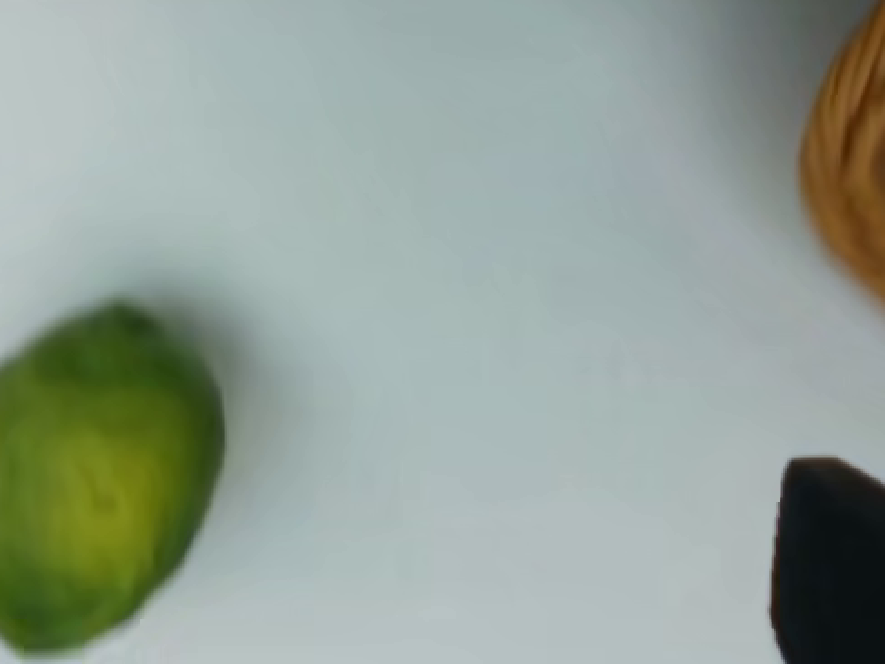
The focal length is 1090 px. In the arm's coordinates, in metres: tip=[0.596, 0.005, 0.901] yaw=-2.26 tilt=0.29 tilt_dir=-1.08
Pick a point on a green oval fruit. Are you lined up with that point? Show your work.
Green oval fruit: at (88, 475)
Going straight down, the gripper lands at: (254, 282)
Error right in the image ≈ -0.038 m
Error up in the image ≈ -0.030 m
Image right, in the arm's axes = (cos(yaw), sin(yaw)) = (cos(-2.26), sin(-2.26)) = (-0.636, -0.772)
Image up, in the arm's axes = (-sin(yaw), cos(yaw)) = (0.772, -0.636)
Move = error right × image right + error up × image up = -0.038 × (-0.636, -0.772) + (-0.030) × (0.772, -0.636) = (0.001, 0.048) m
Target = tip + move = (0.596, 0.005) + (0.001, 0.048) = (0.597, 0.053) m
Length of the move = √(0.001² + 0.048²) = 0.048 m
Lined up (within 0.02 m)? 0.048 ≥ 0.02, so no
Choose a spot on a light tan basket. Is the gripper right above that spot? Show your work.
Light tan basket: at (858, 168)
Going straight down, the gripper lands at: (254, 282)
Error right in the image ≈ 0.125 m
Error up in the image ≈ 0.033 m
Image right, in the arm's axes = (cos(yaw), sin(yaw)) = (cos(-2.26), sin(-2.26)) = (-0.636, -0.772)
Image up, in the arm's axes = (-sin(yaw), cos(yaw)) = (0.772, -0.636)
Move = error right × image right + error up × image up = 0.125 × (-0.636, -0.772) + 0.033 × (0.772, -0.636) = (-0.054, -0.117) m
Target = tip + move = (0.596, 0.005) + (-0.054, -0.117) = (0.542, -0.112) m
Length of the move = √((-0.054)² + (-0.117)²) = 0.129 m
Lined up (within 0.02 m)? 0.129 ≥ 0.02, so no
